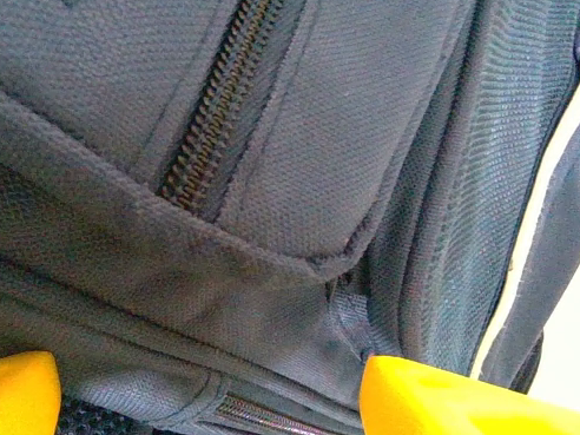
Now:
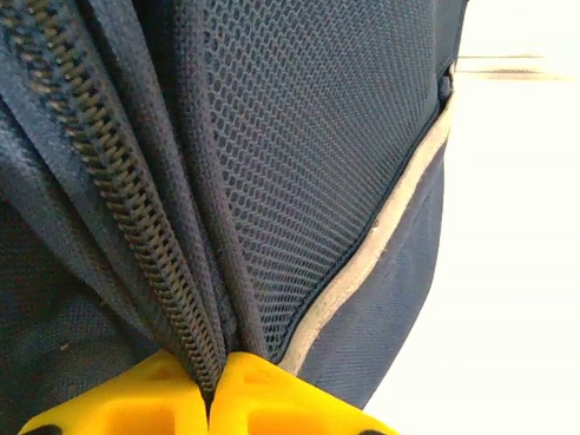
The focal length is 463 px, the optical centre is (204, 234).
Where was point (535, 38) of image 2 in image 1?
out of view
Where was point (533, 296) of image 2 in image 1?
out of view
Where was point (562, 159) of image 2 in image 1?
out of view
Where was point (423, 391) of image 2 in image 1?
out of view
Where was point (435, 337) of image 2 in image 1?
out of view
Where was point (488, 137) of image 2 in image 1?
out of view
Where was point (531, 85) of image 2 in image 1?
out of view
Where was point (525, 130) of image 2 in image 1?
out of view
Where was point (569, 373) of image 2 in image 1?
out of view
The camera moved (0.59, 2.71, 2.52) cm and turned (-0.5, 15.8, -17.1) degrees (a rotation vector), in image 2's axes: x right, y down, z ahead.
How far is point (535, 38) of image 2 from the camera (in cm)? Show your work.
Same point in image 1: out of view, so can't triangulate
Depth ≈ 55.2 cm
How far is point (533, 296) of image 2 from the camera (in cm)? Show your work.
Same point in image 1: out of view, so can't triangulate
Depth ≈ 52.3 cm
